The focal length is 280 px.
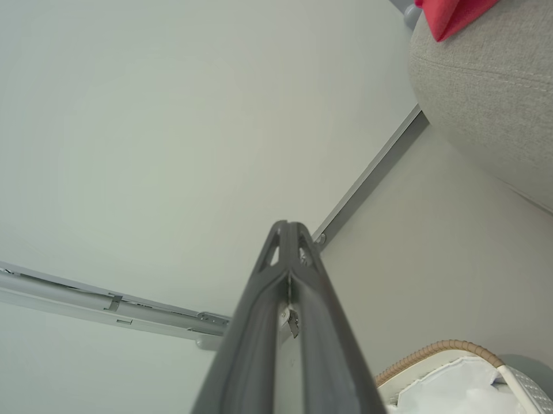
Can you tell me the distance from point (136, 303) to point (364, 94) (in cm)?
85.6

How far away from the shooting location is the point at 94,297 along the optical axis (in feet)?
2.542

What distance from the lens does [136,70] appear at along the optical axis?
53.3cm

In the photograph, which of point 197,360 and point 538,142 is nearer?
point 538,142

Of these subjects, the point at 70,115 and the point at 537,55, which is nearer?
the point at 537,55

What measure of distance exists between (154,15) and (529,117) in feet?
1.866

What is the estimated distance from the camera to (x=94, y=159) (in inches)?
23.94

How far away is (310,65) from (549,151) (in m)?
0.468

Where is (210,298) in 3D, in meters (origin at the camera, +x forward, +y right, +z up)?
(0.896, -0.209, -0.292)

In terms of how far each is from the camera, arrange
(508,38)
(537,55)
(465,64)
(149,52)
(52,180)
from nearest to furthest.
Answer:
(537,55) → (508,38) → (465,64) → (149,52) → (52,180)

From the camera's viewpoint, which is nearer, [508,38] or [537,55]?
[537,55]

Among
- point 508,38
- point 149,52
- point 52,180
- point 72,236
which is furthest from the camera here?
point 72,236

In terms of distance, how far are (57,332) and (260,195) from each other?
1.849ft

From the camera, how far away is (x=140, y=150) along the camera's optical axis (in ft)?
2.020

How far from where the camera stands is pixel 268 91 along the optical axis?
58.9 cm

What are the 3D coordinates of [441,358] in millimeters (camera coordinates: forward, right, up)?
(349, 209, -192)

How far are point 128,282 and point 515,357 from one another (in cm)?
88.1

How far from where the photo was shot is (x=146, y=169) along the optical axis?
64.1 cm

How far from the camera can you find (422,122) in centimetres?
71.6

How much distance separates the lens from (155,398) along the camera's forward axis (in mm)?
639

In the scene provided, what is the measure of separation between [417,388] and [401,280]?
251 millimetres

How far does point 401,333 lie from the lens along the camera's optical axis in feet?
1.827

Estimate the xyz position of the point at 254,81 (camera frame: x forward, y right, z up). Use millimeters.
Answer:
(576, -44, 257)
